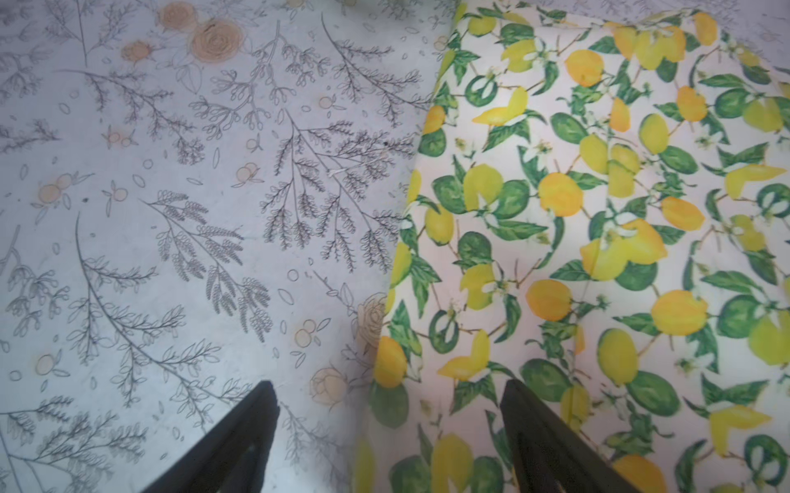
How far must the fingertips go to be at the lemon-print skirt?
12.3 cm
